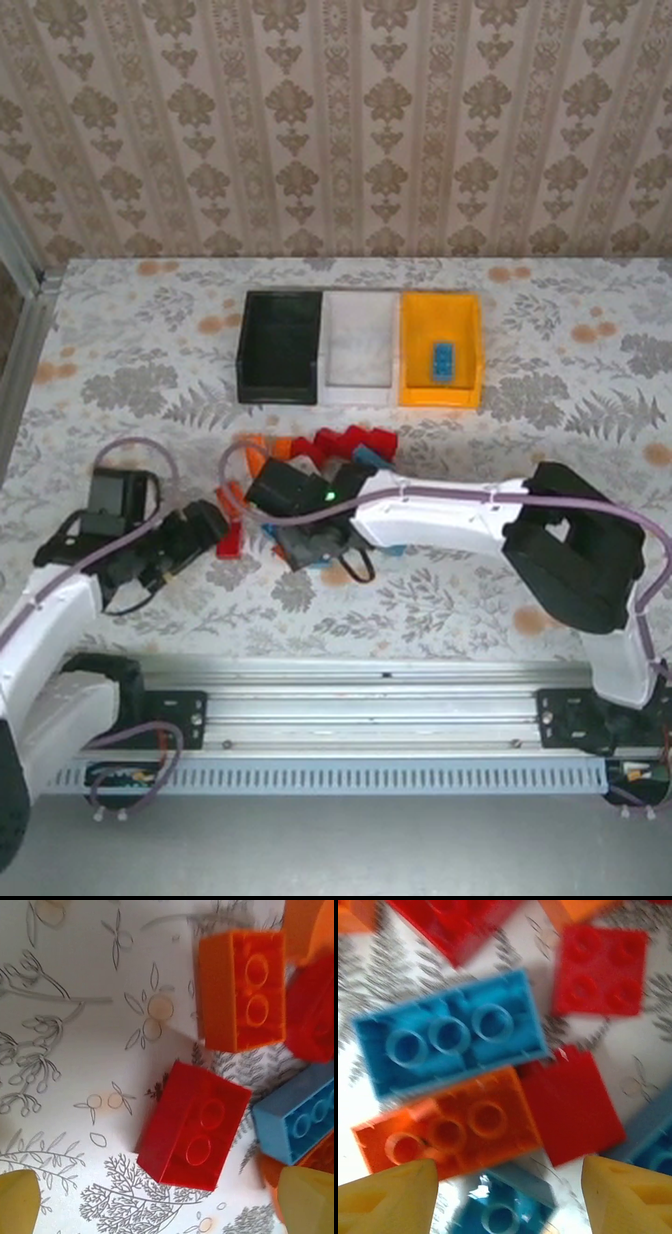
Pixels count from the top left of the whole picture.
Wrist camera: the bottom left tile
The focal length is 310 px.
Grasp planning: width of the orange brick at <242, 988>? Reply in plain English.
I'd put it at 1.5 inches.

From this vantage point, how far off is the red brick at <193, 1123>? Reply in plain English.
Roughly 4.8 inches from the viewpoint.

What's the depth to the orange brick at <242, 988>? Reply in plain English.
Looks like 5.0 inches.

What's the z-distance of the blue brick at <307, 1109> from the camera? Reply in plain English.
That's 6.4 inches.

